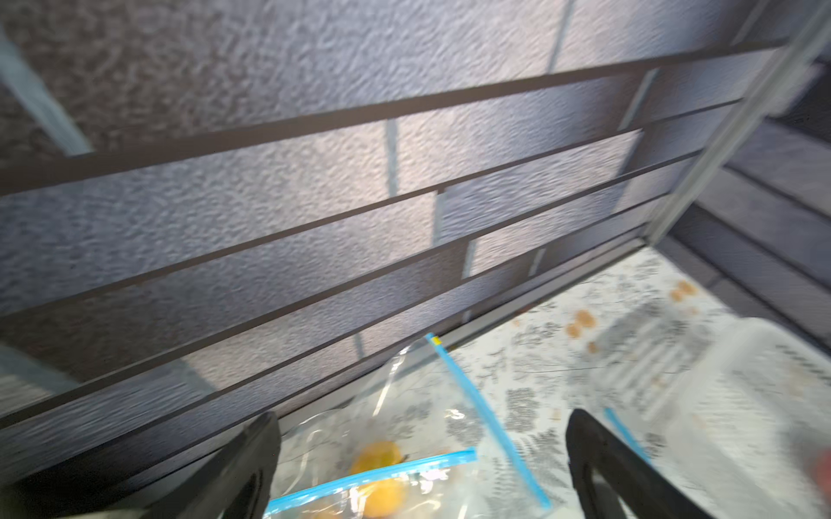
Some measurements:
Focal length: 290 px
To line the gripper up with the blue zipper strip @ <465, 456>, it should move 5.6 cm to the right and 27.7 cm down.
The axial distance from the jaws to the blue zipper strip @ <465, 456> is 15.3 cm.
